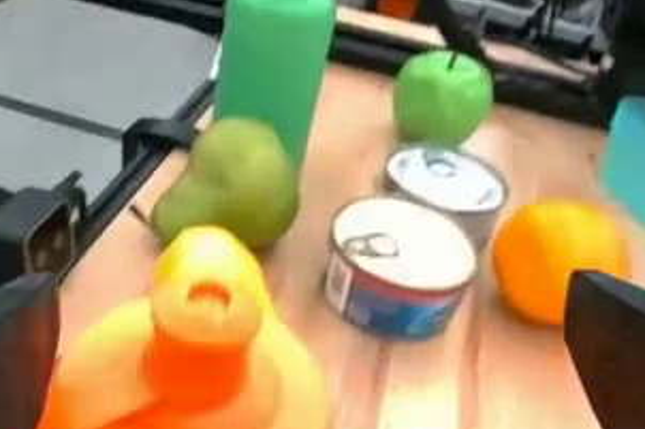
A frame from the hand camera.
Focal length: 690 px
object width the tin can at <402, 257> ... 7.5 cm.
the orange fruit at <560, 240> range from camera ... 38.4 cm.
